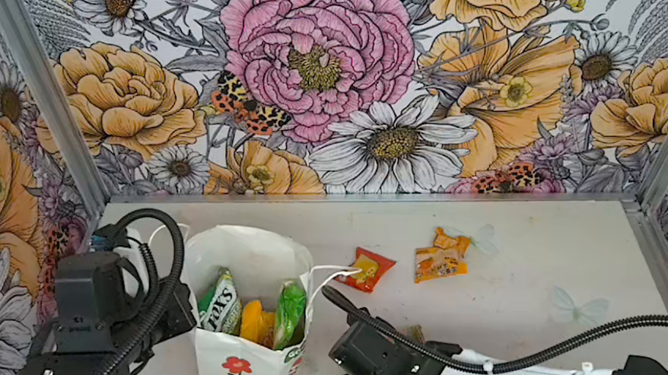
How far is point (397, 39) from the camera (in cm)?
99.9
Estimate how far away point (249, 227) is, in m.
0.81
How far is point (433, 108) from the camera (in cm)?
109.8
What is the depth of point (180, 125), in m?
1.12
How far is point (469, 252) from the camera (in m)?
1.13
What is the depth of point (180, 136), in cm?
114.6
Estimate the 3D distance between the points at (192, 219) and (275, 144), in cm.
23.3
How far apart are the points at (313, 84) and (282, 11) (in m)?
0.14
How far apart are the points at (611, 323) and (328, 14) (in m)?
0.69
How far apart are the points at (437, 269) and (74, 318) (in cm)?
68.7
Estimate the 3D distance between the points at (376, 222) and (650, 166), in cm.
59.2
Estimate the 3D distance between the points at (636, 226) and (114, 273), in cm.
105.7
